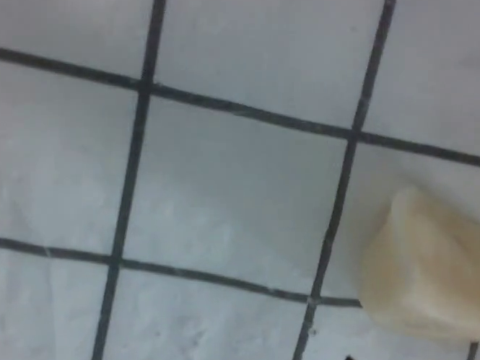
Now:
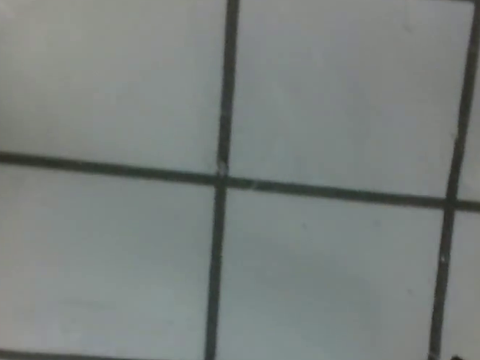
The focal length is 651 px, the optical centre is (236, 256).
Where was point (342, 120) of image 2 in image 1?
out of view
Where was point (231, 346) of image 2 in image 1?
[169, 75]
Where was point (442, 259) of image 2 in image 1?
[382, 14]
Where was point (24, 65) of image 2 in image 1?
out of view
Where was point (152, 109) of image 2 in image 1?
out of view
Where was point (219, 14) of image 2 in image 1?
out of view
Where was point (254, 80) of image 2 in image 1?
out of view
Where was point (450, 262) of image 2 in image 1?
[388, 18]
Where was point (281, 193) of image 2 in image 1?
out of view
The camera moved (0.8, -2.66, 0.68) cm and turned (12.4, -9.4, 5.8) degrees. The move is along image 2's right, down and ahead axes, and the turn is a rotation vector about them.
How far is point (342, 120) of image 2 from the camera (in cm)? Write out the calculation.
Match in image 1: out of view, so can't triangulate
Depth by eye ≈ 13.5 cm
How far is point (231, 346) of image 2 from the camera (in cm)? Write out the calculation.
Match in image 1: (169, 75)
Lens distortion: small
Corrected for the turn = (169, 75) rotated by (-12.4, 9.4, -5.8) degrees = (267, 223)
Shift in y = 223 − 346 = -123 px
Pixels from centre = 223 − 256 = -33 px
Depth = (focal length × move down − pixels from centre × move ahead) ÷ shift = (651 × (-2.66) − (-33) × 0.68) ÷ (-123) = (-1731.66 − (-22.44)) ÷ (-123) = -1709.22 ÷ (-123) = 13.9 cm
